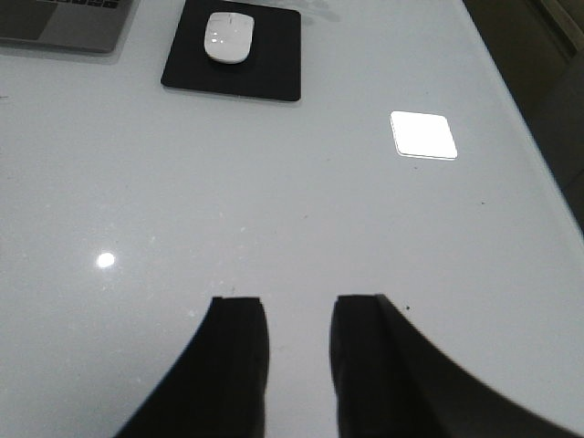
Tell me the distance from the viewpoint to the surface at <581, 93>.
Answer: 716 mm
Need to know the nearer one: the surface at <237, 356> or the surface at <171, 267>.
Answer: the surface at <237, 356>
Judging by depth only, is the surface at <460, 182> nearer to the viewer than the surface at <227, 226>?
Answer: nope
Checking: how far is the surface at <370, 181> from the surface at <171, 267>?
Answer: 221 mm
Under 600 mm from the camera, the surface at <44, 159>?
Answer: yep
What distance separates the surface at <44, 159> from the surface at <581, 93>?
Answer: 763 mm
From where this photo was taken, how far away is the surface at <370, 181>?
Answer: 471 mm
